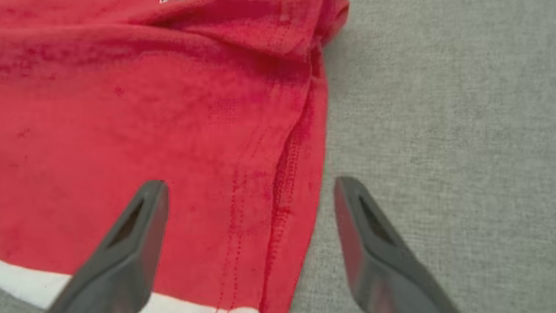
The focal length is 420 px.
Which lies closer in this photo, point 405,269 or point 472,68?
point 405,269

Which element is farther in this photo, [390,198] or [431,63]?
[431,63]

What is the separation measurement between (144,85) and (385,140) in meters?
0.121

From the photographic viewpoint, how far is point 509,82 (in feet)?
0.650

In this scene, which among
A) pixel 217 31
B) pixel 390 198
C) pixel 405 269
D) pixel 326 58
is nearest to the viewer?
pixel 405 269

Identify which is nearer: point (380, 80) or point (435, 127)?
point (435, 127)

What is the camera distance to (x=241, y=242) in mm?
172

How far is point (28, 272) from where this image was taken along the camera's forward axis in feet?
0.612

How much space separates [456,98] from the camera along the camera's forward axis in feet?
0.650

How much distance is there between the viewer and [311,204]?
0.591 feet

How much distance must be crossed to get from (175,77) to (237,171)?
0.203 ft

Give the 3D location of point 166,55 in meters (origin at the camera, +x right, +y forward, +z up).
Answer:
(-0.057, 0.209, 0.052)

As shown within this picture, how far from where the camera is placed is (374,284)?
3.36 inches

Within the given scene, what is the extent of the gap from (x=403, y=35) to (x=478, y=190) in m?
0.099

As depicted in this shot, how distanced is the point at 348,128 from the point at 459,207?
59 millimetres

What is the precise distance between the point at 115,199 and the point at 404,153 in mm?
134

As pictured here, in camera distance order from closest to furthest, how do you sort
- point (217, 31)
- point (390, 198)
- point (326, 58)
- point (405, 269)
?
point (405, 269)
point (390, 198)
point (217, 31)
point (326, 58)

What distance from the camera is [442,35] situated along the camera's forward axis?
0.736 ft

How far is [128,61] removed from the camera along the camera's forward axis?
211 mm

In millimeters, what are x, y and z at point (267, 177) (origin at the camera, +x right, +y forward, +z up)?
(-5, 181, -9)

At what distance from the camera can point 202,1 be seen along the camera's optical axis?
19.7cm

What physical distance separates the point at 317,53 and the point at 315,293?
116 mm

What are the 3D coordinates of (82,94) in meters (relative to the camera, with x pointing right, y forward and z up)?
(-0.107, 0.218, 0.034)
